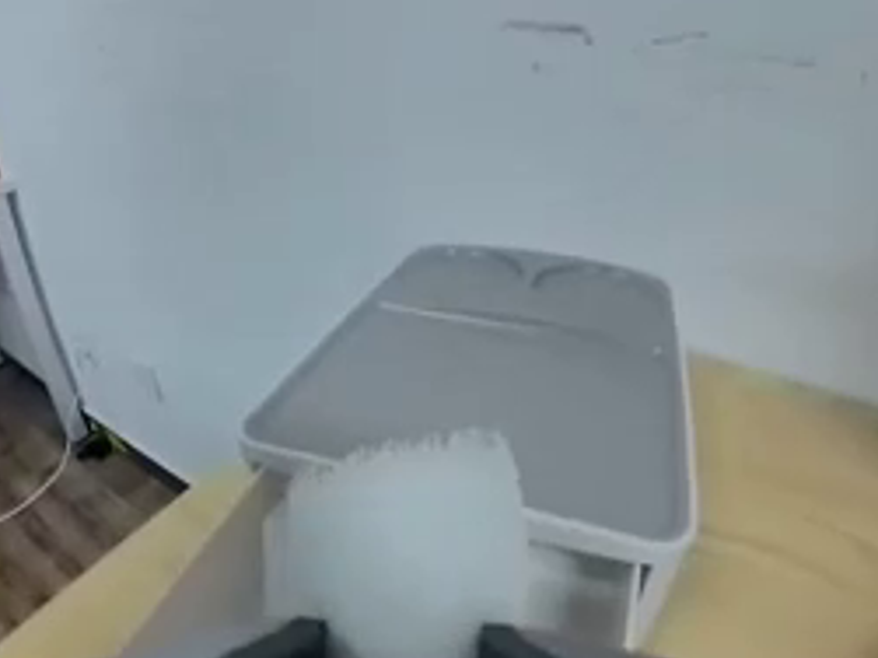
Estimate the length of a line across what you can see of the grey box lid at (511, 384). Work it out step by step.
Actual size ≈ 22.0 cm
Endpoints: (330, 335), (691, 433)
Size in the image = sqrt((691 - 330)^2 + (433 - 335)^2) = 374 px
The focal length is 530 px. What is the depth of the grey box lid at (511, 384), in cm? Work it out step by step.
Distance = focal length * actual size / size in the image = 530 * 22.0 / 374 = 31.2 cm
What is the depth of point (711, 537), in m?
0.30
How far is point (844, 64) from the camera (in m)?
0.31
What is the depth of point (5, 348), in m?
1.66
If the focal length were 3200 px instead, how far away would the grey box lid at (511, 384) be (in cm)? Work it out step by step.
Distance = focal length * actual size / size in the image = 3200 * 22.0 / 374 = 188.2 cm
